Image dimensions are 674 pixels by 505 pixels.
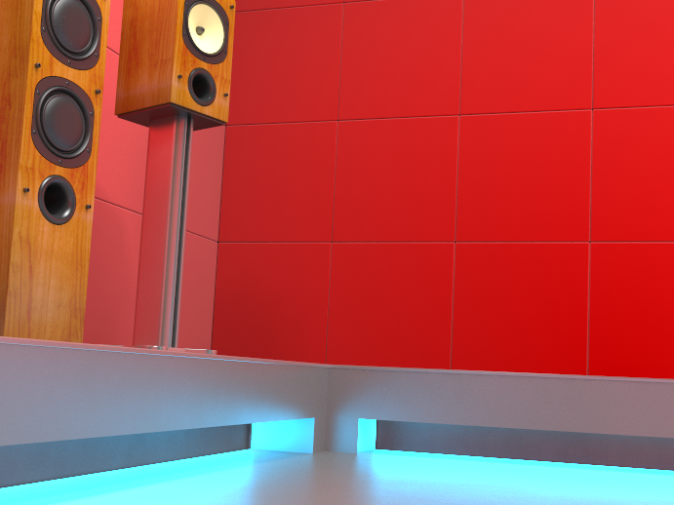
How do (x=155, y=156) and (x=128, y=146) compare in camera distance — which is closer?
(x=155, y=156)

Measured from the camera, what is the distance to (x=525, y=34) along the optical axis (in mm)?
3337

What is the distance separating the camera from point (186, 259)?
337 centimetres

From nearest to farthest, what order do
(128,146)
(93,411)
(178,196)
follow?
(93,411)
(178,196)
(128,146)

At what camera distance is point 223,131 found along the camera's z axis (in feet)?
12.1

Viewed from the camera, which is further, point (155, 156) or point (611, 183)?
point (611, 183)

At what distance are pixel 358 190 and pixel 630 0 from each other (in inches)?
49.0

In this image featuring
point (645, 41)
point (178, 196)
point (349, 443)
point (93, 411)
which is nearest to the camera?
point (93, 411)

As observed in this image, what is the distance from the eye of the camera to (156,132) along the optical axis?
2361 mm

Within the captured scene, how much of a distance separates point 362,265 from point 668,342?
1.17 meters

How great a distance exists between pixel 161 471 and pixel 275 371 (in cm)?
42

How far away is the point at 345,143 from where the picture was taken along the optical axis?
3506 millimetres

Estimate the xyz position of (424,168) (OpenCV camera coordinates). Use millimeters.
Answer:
(344, -329, 3385)

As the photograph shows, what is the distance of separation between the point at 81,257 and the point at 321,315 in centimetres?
169

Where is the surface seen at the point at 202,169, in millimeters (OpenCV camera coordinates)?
(-538, -333, 3490)

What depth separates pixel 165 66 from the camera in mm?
2262

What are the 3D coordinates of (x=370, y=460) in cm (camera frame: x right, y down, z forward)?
(9, 56, 229)

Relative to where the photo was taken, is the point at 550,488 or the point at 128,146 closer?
the point at 550,488

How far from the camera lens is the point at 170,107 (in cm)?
225

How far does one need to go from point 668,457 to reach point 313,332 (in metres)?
1.48

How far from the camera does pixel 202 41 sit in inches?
92.6

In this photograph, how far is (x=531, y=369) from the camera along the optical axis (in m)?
3.14

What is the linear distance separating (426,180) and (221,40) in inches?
48.3
